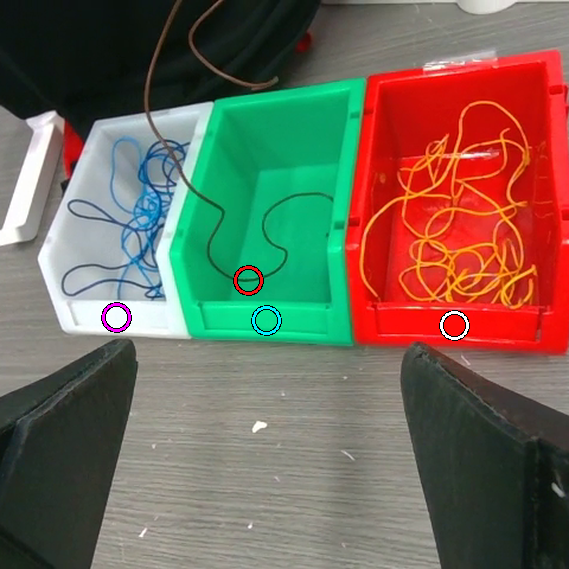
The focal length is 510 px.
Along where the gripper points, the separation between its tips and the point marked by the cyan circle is 0.122 m.
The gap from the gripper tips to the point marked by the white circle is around 0.181 m.
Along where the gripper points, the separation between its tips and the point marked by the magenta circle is 0.154 m.
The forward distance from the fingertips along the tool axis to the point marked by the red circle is 0.184 m.
